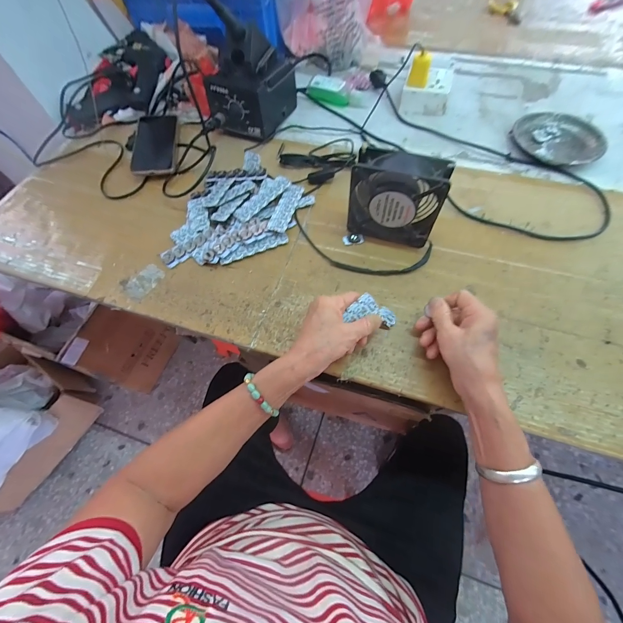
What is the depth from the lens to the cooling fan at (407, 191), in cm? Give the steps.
Opposite edges: (350, 174), (448, 194)
True size across the line of sight ≈ 13.7 cm
Size in the image = √((448 − 350)² + (194 − 174)²) = 100 px
Focal length ≈ 290 px
Distance from the camera = focal length × true size ÷ size in the image = 290 × 13.7 ÷ 100 = 39.7 cm
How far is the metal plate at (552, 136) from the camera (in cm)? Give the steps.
Opposite edges: (514, 123), (604, 153)
True size across the line of sight ≈ 16.8 cm
Size in the image = √((604 − 514)² + (153 − 123)²) = 95 px
Distance from the camera = focal length × true size ÷ size in the image = 290 × 16.8 ÷ 95 = 51.3 cm
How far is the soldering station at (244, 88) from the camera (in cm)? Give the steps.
Opposite edges: (250, 24), (250, 139)
True size across the line of sight ≈ 21.1 cm
Size in the image = 139 − 24 = 115 px
Distance from the camera = focal length × true size ÷ size in the image = 290 × 21.1 ÷ 115 = 53.2 cm
